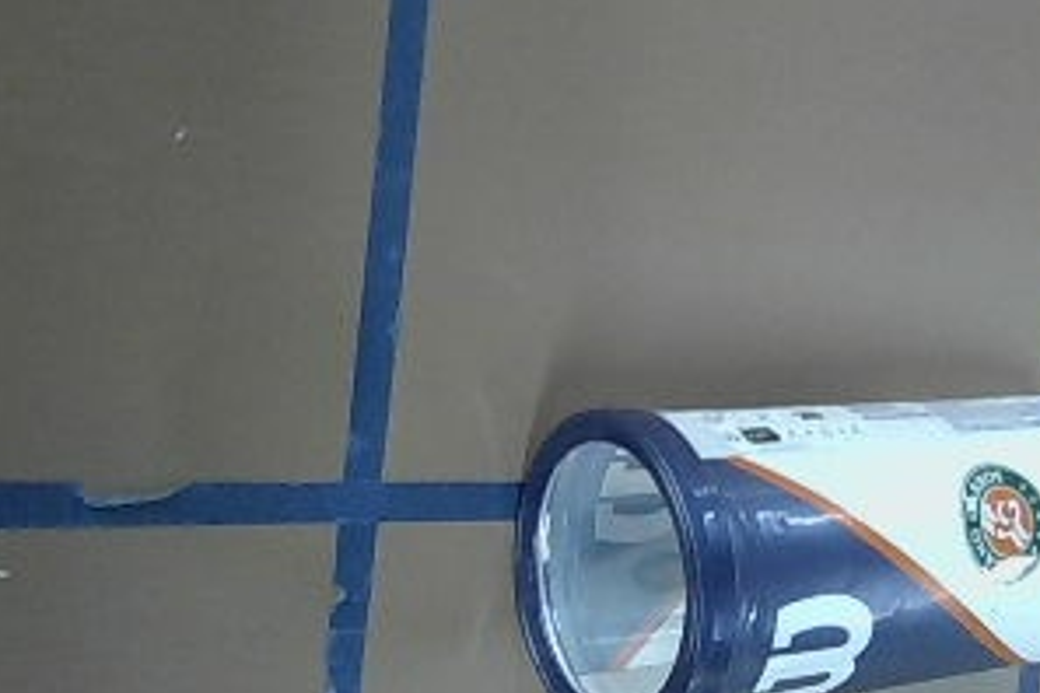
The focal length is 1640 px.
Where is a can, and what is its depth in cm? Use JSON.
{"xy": [726, 561], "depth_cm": 35.2}
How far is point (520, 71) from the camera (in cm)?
38.9
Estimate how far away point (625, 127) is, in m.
0.408
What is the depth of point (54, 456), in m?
0.338
